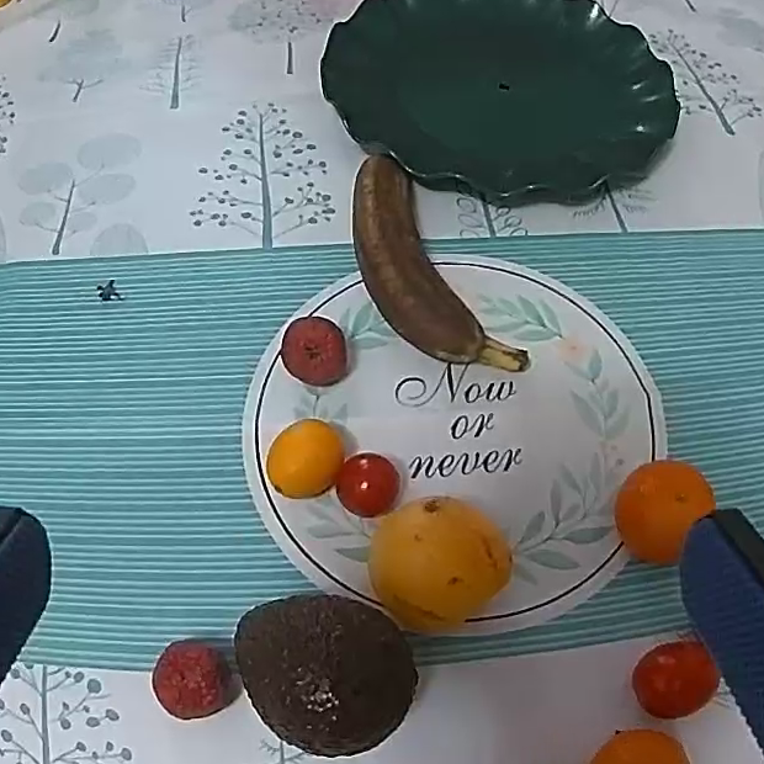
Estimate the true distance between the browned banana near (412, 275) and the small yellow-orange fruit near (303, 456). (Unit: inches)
Approximately 4 inches.
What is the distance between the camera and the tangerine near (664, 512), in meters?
Depth: 0.29 meters.
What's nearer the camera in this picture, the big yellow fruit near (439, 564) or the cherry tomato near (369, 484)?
The big yellow fruit is in front.
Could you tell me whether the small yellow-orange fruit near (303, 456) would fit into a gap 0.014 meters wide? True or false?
False
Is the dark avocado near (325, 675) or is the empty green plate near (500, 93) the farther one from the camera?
The empty green plate is more distant.
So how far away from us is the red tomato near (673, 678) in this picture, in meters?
Approximately 0.25 meters.
